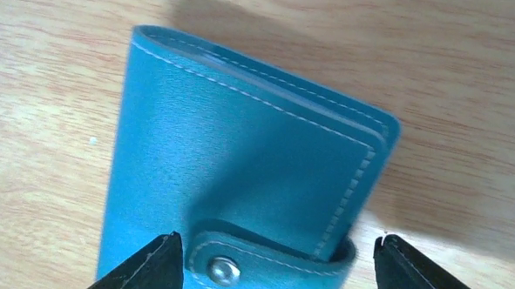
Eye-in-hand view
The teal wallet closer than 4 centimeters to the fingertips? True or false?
True.
